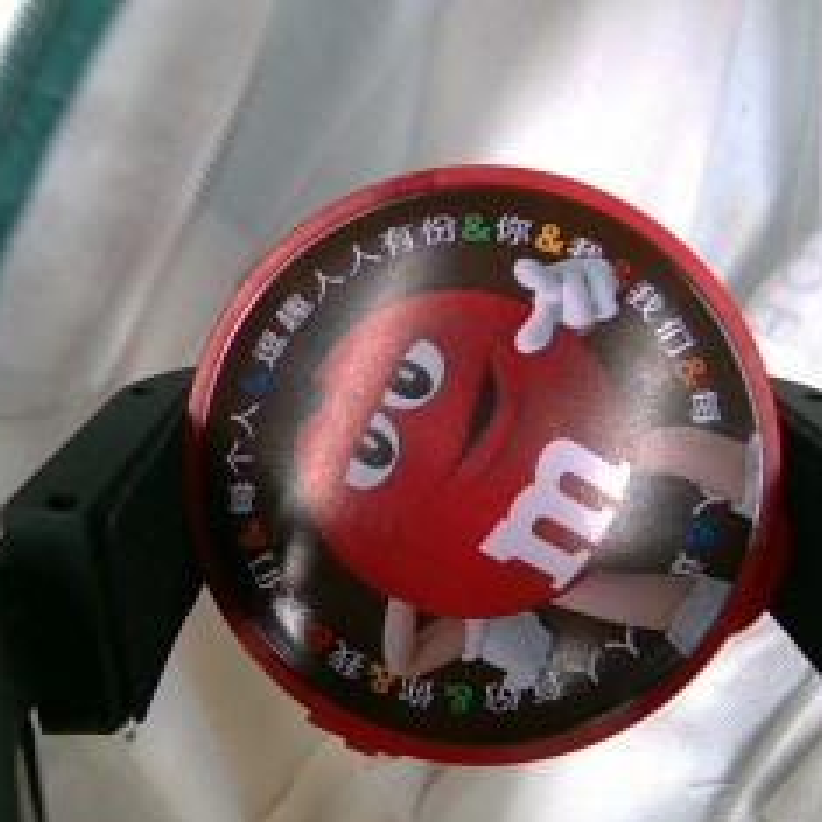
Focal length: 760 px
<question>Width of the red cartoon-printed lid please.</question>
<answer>59 mm</answer>
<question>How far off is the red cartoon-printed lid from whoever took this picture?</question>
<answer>74 mm</answer>
